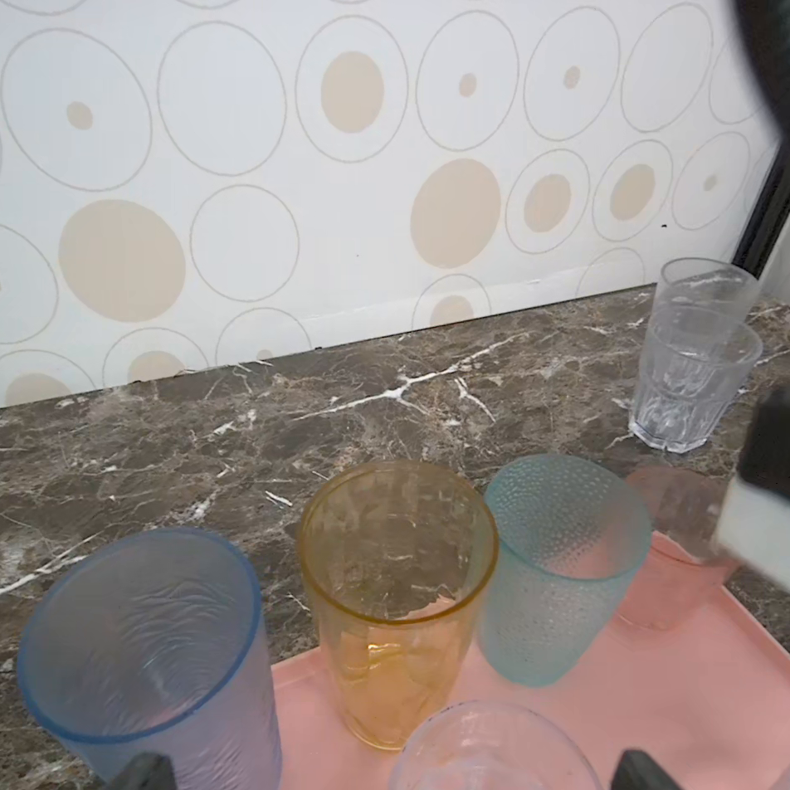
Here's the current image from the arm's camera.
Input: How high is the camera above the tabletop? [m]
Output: 0.320m
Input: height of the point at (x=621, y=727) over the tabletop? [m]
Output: 0.000m
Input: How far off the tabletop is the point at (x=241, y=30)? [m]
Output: 0.250m
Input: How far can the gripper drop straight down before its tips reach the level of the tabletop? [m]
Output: 0.218m
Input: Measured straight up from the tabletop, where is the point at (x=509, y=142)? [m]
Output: 0.155m
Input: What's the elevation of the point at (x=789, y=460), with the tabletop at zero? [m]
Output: 0.224m
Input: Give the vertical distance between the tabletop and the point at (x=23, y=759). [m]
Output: 0.000m
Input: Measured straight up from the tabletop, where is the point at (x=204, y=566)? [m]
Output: 0.134m
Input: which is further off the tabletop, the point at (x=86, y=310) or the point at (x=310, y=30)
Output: the point at (x=310, y=30)
